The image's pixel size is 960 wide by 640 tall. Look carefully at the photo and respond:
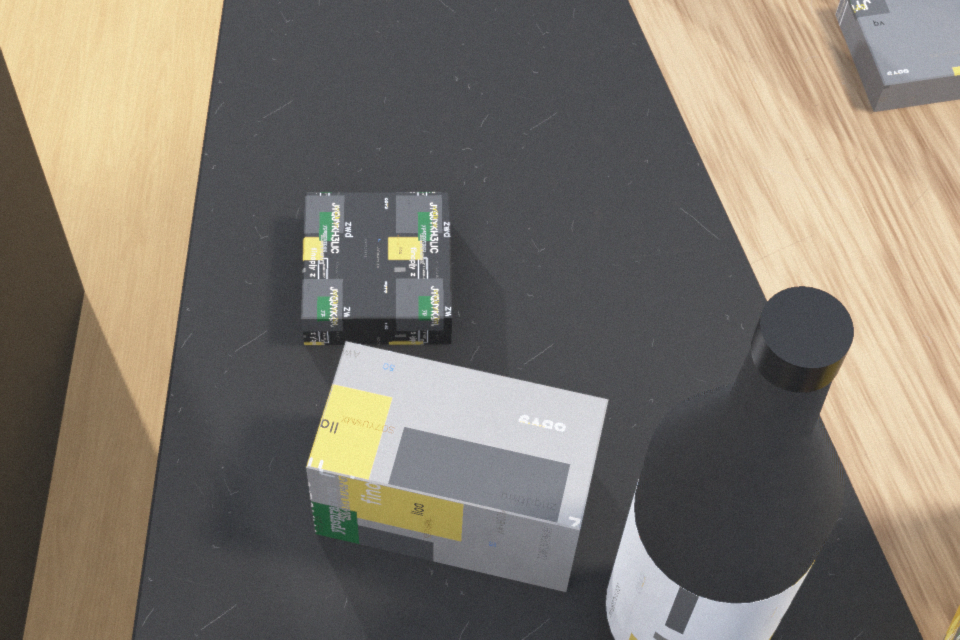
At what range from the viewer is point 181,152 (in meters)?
1.649

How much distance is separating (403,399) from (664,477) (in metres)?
0.179

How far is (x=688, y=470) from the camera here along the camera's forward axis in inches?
23.44

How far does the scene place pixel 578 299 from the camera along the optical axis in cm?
87.5

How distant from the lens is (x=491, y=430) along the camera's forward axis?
2.449ft

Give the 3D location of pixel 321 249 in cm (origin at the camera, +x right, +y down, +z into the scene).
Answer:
(-8.2, -3.7, 85.0)

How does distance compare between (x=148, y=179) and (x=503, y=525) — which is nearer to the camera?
(x=503, y=525)

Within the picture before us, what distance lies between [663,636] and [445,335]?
0.740ft

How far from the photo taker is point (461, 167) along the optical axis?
3.000 feet

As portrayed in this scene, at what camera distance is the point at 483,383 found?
2.487 feet

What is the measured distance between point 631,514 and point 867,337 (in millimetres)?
263

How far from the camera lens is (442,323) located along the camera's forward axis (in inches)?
33.00

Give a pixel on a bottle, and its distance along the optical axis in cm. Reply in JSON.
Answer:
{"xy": [737, 489], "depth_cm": 58.2}

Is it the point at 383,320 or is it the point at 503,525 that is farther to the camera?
the point at 383,320

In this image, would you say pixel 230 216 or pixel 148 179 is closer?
pixel 230 216

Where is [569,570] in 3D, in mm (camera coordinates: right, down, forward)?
(42, 117, 768)

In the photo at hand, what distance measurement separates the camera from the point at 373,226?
0.859m

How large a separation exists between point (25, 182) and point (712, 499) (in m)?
0.892
